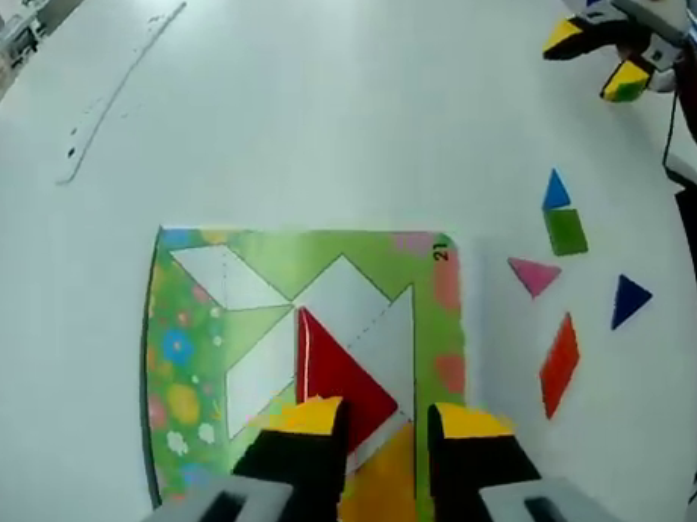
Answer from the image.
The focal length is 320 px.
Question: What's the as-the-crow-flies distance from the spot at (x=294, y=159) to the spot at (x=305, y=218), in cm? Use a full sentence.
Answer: The spot at (x=294, y=159) and the spot at (x=305, y=218) sit about 4.4cm from each other.

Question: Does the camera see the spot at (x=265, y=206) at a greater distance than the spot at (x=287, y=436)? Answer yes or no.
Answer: yes

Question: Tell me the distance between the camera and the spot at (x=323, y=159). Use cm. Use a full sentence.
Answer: Relative to the camera, the spot at (x=323, y=159) sits at a depth of 19.8cm.

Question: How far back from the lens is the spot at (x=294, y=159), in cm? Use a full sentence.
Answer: The camera sees the spot at (x=294, y=159) at a depth of 19.8cm.

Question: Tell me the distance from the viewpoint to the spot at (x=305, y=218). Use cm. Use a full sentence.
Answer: The z-distance from the camera to the spot at (x=305, y=218) is 18.5cm.

